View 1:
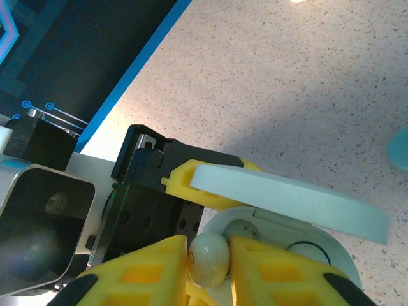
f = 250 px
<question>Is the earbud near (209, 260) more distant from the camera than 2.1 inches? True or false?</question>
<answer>true</answer>
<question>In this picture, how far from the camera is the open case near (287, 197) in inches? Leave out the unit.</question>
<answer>2.4</answer>
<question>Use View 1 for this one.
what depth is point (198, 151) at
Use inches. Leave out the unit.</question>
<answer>4.7</answer>
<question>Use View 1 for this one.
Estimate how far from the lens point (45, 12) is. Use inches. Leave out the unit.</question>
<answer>18.2</answer>
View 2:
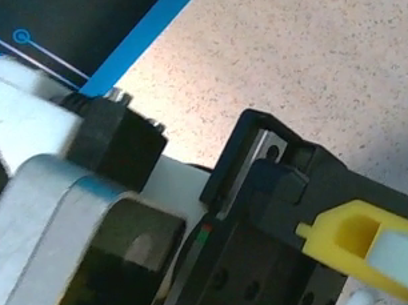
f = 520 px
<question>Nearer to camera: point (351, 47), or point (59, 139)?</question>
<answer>point (59, 139)</answer>
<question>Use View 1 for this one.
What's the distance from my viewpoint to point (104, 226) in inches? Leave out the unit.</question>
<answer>5.0</answer>
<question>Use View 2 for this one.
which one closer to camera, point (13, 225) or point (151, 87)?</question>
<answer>point (13, 225)</answer>
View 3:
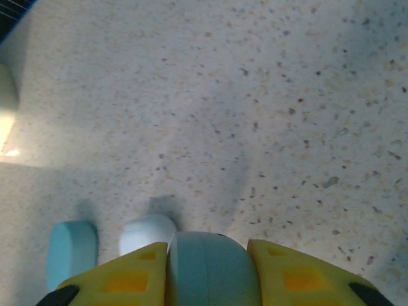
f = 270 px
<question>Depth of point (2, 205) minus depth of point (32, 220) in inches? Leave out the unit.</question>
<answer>2.5</answer>
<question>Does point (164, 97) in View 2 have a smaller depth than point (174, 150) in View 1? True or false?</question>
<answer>false</answer>
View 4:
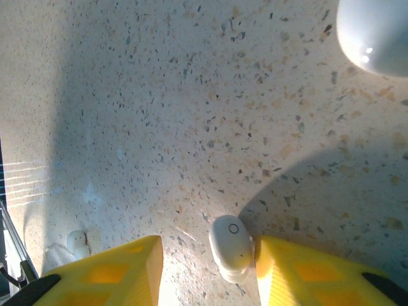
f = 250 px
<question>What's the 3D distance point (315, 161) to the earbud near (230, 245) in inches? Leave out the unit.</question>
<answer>1.7</answer>
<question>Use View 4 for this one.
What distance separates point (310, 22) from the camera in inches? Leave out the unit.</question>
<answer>3.0</answer>
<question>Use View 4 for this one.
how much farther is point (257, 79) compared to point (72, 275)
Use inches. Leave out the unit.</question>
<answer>1.1</answer>
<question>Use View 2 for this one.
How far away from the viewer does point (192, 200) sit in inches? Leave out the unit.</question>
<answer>6.4</answer>
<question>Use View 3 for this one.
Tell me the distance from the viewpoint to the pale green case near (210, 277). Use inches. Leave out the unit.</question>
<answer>2.8</answer>
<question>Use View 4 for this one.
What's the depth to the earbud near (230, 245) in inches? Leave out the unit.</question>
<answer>3.7</answer>
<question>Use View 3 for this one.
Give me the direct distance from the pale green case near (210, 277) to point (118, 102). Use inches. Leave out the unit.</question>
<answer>7.3</answer>
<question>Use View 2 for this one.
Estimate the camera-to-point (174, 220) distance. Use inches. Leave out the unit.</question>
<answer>5.0</answer>
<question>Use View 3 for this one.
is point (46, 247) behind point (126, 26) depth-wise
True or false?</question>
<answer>true</answer>
